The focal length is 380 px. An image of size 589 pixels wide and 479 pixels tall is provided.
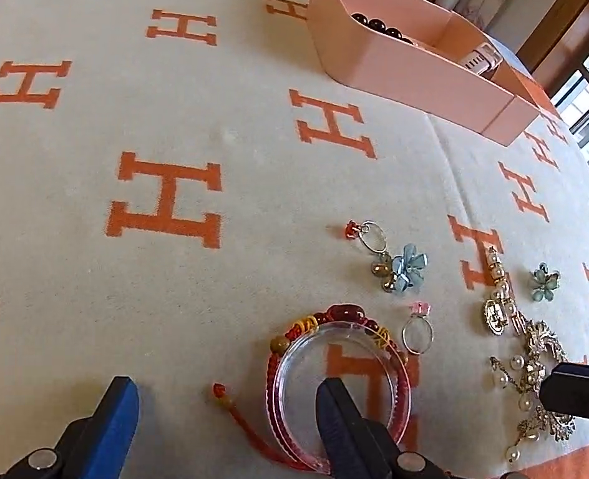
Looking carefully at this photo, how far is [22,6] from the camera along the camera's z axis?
19.9 cm

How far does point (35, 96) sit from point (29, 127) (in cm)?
2.5

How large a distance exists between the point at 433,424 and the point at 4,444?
169 mm

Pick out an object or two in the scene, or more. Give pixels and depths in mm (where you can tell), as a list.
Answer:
- clear bangle (279, 388)
- red beaded cord bracelet (340, 316)
- H-patterned blanket (161, 115): 177 mm

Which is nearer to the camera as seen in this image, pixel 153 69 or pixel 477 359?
pixel 477 359

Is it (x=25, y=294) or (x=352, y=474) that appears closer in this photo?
(x=352, y=474)

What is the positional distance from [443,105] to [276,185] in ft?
0.536

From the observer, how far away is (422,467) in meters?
0.072

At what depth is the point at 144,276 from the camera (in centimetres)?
13.4

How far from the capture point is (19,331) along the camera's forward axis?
0.107 metres

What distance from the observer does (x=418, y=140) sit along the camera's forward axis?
23.9cm

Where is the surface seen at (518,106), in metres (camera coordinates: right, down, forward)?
(0.180, -0.108, 0.254)

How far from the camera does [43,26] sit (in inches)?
7.53

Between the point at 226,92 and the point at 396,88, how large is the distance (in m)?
0.119

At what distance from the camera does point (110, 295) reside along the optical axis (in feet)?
0.414

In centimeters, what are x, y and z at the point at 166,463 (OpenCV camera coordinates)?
(-4.0, 7.3, 10.5)

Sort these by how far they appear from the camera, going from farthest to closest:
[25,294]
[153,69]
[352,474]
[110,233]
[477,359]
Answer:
[153,69]
[477,359]
[110,233]
[25,294]
[352,474]

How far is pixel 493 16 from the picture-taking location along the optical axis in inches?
33.25
